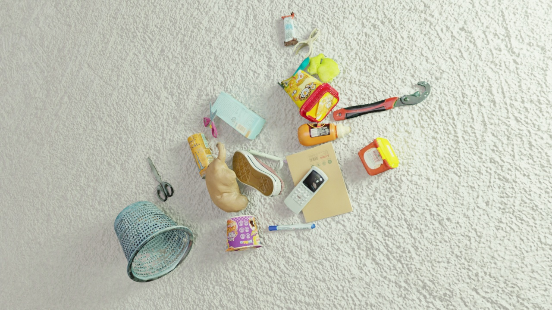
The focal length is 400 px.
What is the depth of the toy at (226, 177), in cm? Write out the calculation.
Opposite edges: (216, 144), (244, 209)
Actual size across the view ≈ 21.5 cm
Apparent size = √((244 - 216)² + (209 - 144)²) = 71 px
Distance from the camera = focal length × actual size / apparent size = 400 × 21.5 / 71 = 121.1 cm
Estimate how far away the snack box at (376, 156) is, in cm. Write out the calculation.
Opposite edges: (376, 137), (392, 168)
Actual size across the view ≈ 9.4 cm
Apparent size = √((392 - 376)² + (168 - 137)²) = 35 px
Distance from the camera = focal length × actual size / apparent size = 400 × 9.4 / 35 = 107.4 cm
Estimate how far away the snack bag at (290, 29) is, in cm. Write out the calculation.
Opposite edges: (287, 15), (291, 45)
Actual size across the view ≈ 9.4 cm
Apparent size = √((291 - 287)² + (45 - 15)²) = 30 px
Distance from the camera = focal length × actual size / apparent size = 400 × 9.4 / 30 = 125.3 cm
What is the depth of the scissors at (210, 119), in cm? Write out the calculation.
Opposite edges: (210, 102), (212, 135)
Actual size across the view ≈ 10.7 cm
Apparent size = √((212 - 210)² + (135 - 102)²) = 33 px
Distance from the camera = focal length × actual size / apparent size = 400 × 10.7 / 33 = 129.7 cm
